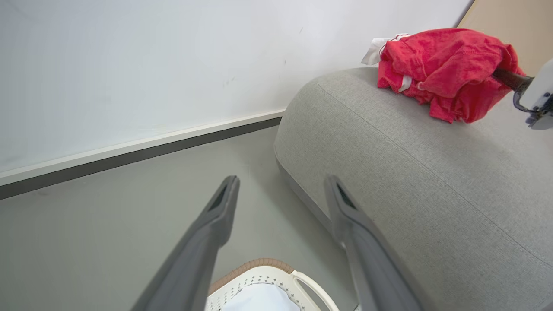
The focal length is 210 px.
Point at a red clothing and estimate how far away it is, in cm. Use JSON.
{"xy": [440, 64], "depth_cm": 33.9}
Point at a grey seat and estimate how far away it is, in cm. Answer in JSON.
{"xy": [410, 172], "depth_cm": 33.5}
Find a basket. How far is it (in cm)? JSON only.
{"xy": [268, 276], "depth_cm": 36.1}
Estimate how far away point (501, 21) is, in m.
0.972
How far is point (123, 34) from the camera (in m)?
0.384
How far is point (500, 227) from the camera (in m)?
0.279
